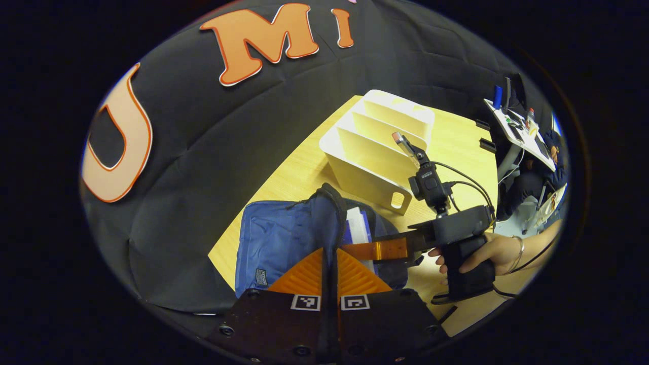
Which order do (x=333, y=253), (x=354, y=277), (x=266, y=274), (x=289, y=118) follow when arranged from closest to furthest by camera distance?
(x=354, y=277) → (x=333, y=253) → (x=266, y=274) → (x=289, y=118)

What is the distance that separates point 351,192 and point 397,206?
145mm

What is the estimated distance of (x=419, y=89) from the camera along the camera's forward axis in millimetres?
815

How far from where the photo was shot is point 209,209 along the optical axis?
411 millimetres

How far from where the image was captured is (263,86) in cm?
35.1

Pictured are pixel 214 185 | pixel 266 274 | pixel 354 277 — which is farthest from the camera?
pixel 214 185

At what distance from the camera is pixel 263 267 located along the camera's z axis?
31.1cm

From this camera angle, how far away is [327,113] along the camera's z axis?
2.254ft

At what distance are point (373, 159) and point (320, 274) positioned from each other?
37.3 centimetres

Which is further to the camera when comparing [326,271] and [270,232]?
[270,232]

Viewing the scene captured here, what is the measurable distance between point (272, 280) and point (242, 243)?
0.422 feet

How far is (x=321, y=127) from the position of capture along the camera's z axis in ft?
2.265

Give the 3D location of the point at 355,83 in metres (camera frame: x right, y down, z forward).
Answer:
(0.172, -0.628, 0.710)

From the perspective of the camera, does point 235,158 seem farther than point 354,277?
Yes

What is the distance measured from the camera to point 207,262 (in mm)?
453

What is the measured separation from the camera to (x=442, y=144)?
19.06 inches

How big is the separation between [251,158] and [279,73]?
1.026ft

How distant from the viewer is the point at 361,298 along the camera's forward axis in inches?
2.48

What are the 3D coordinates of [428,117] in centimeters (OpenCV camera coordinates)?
(33.1, -24.4, 39.7)

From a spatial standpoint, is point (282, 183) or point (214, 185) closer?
point (214, 185)

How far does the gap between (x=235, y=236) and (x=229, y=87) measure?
531 millimetres

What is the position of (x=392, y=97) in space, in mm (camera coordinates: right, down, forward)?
(227, -332, 428)

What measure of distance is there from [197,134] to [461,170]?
0.786 m
